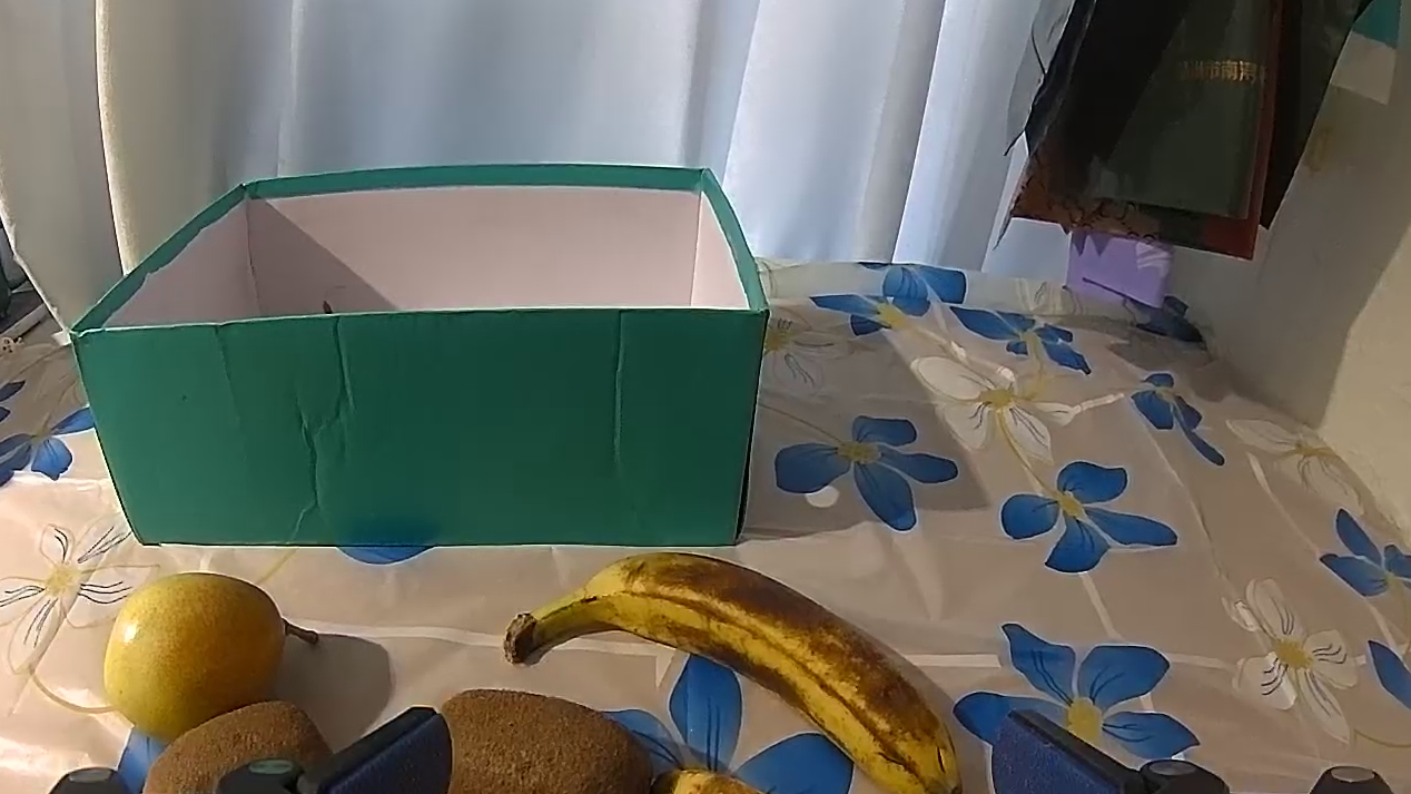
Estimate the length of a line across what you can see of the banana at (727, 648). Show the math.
True span ≈ 14.4 cm
Edges: (572, 594), (945, 726)
Span in pixels = √((945 - 572)² + (726 - 594)²) = 396 px
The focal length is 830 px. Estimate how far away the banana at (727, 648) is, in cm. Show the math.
Distance = focal length · true span / span in pixels = 830 · 14.4 / 396 = 30.2 cm
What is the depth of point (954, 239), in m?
0.675
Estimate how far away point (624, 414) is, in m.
0.313
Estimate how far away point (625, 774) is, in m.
0.230
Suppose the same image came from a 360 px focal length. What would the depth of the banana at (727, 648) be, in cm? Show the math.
Distance = focal length · true span / span in pixels = 360 · 14.4 / 396 = 13.1 cm
